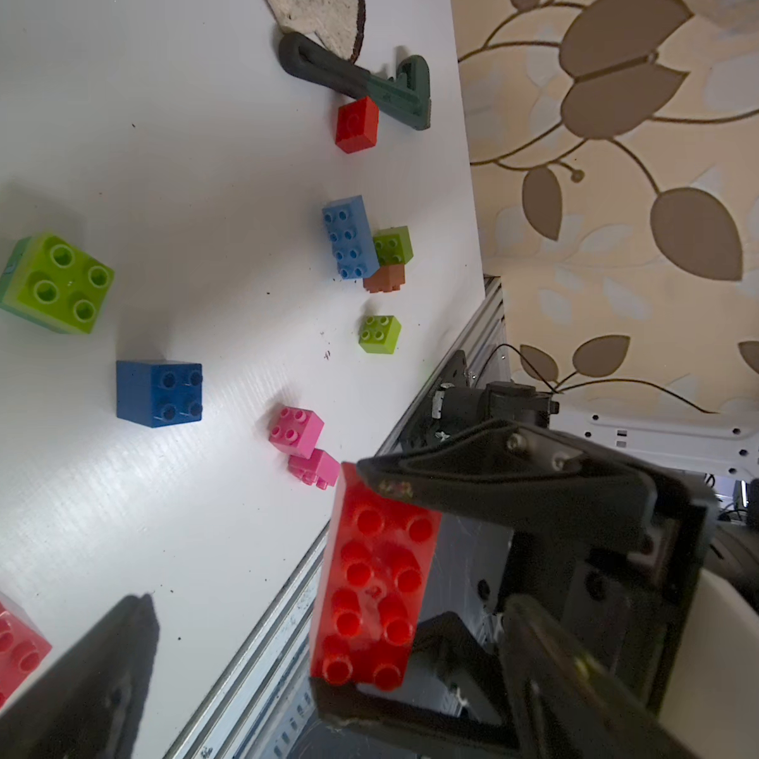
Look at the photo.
- Check which of the light blue brick seen at (349, 236) and the blue cube seen at (158, 393) is farther from the camera. Reply in plain English.
- For the light blue brick seen at (349, 236) versus the blue cube seen at (158, 393), the deeper object is the light blue brick.
- Check which of the held brick seen at (374, 584) and the lime cube seen at (52, 282) is farther from the camera. Reply in plain English.
- For the held brick seen at (374, 584) versus the lime cube seen at (52, 282), the deeper object is the lime cube.
- What would you say the width of the blue cube seen at (158, 393) is (meters)? Reply in plain English.
- Width-wise, the blue cube seen at (158, 393) comes in at 0.032 m.
- Measure how far the light blue brick seen at (349, 236) and the lime cube seen at (52, 282) are from each other. Answer in meters. Reply in plain English.
- distance from the light blue brick seen at (349, 236) to the lime cube seen at (52, 282) is roughly 0.247 m
- What's your best estimate of how long the blue cube seen at (158, 393) is (meters)? Reply in plain English.
- The longest side of the blue cube seen at (158, 393) is approximately 0.048 m.
